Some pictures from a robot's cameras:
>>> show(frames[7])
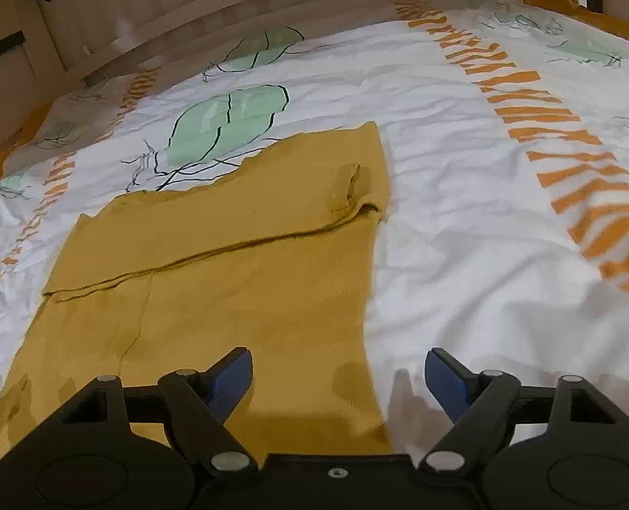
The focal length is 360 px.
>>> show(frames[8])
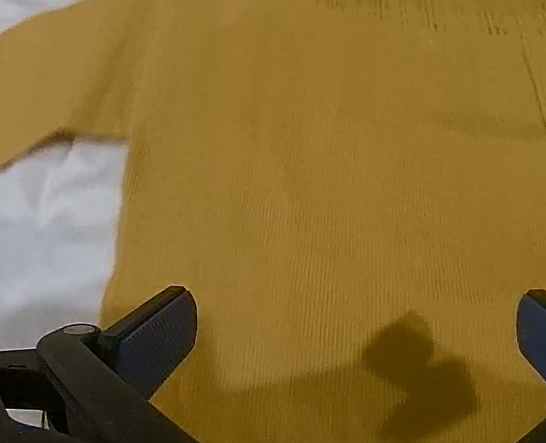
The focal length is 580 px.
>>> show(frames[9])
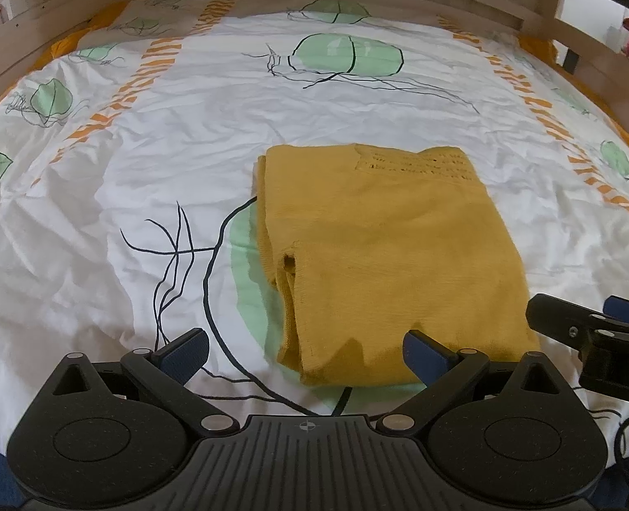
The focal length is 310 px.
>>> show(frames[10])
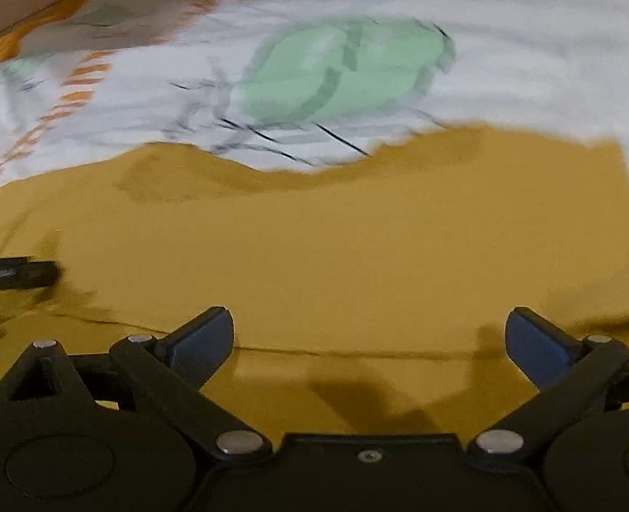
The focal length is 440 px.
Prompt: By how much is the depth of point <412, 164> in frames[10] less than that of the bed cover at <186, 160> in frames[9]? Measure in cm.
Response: 6.3 cm

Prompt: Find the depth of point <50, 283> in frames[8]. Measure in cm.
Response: around 25.4 cm

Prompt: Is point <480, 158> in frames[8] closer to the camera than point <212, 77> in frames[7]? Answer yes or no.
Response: yes

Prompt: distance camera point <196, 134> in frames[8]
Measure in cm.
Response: around 28.2 cm

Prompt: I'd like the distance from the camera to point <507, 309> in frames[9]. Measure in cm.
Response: around 19.3 cm

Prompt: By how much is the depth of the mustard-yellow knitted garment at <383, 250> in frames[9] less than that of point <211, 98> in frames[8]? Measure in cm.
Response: 8.2 cm

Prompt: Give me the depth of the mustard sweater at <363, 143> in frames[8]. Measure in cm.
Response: around 25.9 cm

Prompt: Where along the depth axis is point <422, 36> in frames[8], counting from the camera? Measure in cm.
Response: around 29.1 cm

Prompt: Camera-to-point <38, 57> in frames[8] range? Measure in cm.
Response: around 33.9 cm

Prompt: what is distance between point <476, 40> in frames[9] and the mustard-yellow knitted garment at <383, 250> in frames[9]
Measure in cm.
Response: around 99.6 cm

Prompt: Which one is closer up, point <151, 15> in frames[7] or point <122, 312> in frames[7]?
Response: point <122, 312> in frames[7]

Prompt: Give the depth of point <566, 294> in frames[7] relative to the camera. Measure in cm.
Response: around 16.0 cm

